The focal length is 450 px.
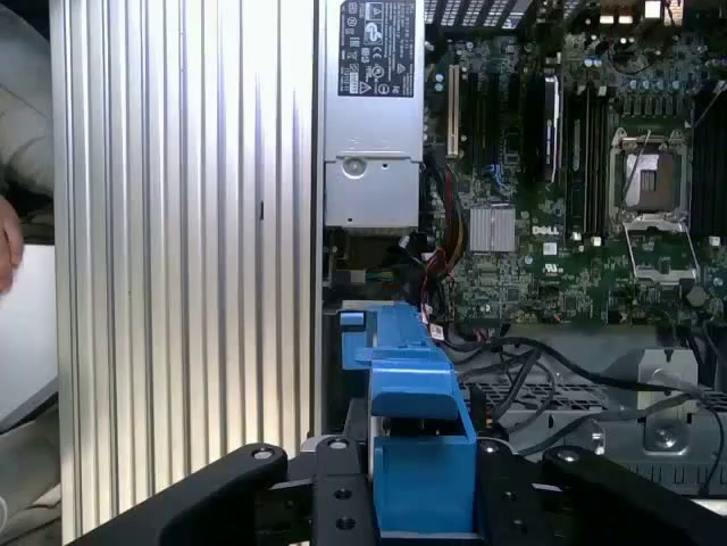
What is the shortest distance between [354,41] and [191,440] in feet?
1.35

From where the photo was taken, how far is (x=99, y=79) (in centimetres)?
46.1

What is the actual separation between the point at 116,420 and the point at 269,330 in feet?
0.63

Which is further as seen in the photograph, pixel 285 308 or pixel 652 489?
pixel 285 308

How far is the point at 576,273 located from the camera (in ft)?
1.47

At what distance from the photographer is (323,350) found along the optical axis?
0.32 meters

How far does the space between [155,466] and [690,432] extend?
0.51 m

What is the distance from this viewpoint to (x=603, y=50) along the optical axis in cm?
43.1

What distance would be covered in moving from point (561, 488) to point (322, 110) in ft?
0.86

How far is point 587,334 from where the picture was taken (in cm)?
46.1

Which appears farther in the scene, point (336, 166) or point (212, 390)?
point (212, 390)

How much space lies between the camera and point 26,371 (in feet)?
1.83

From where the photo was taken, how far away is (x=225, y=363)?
472 millimetres

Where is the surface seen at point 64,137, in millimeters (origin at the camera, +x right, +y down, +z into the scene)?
(-311, -148, 463)

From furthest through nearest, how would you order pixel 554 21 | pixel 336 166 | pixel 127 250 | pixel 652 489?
pixel 127 250, pixel 554 21, pixel 336 166, pixel 652 489

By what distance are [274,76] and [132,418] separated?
38.9cm

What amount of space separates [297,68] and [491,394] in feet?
1.24

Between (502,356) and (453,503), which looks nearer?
(453,503)

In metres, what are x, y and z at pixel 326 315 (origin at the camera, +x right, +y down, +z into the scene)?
(-0.026, 0.026, 0.322)

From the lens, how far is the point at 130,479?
0.47m

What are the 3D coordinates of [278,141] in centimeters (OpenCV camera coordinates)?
(-8.7, -14.2, 46.5)

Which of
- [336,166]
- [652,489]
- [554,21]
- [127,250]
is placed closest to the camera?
[652,489]

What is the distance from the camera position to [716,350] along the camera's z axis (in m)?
0.45
